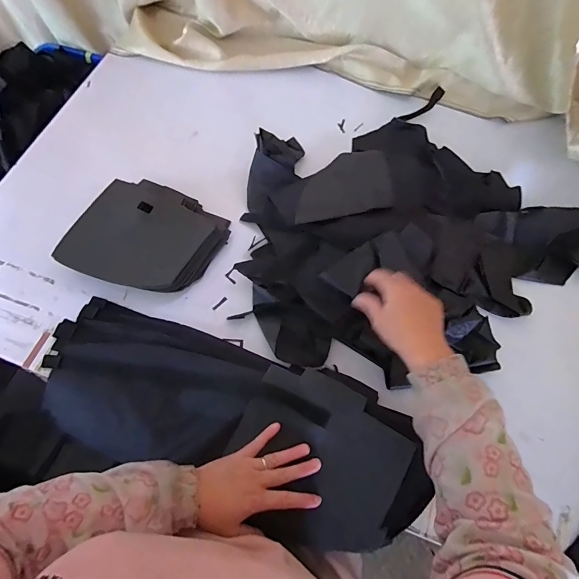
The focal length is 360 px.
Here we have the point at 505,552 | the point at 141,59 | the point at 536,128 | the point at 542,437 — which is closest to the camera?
the point at 505,552

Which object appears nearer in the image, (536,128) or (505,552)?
(505,552)

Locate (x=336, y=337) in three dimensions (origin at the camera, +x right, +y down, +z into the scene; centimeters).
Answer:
(7.3, 7.6, 57.1)

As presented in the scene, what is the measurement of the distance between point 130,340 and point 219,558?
1.114 ft

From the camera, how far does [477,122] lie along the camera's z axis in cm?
74.5

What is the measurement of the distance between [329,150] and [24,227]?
59.6cm

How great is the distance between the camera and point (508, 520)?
31.6 centimetres

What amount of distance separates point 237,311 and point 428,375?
0.32 metres

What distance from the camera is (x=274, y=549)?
1.405 ft

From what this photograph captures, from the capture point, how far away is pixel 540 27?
0.65 metres

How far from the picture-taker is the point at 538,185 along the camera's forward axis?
67.0 cm

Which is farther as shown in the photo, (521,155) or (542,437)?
(521,155)

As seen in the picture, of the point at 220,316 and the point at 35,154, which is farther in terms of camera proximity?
the point at 35,154

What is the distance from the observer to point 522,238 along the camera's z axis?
0.64 meters

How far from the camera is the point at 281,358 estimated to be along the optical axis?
0.58 metres

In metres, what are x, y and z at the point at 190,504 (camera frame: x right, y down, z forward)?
(-0.113, 0.246, 0.418)

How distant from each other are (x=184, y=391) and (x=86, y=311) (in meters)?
0.22

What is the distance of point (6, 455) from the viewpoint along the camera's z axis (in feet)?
2.95

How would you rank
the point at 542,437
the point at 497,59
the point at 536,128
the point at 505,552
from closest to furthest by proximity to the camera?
the point at 505,552
the point at 542,437
the point at 497,59
the point at 536,128

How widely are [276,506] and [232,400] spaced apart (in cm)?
14.6

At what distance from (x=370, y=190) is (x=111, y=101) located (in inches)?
23.13

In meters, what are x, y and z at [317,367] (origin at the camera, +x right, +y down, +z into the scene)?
(0.043, 0.121, 0.566)

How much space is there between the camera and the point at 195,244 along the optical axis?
0.61 m
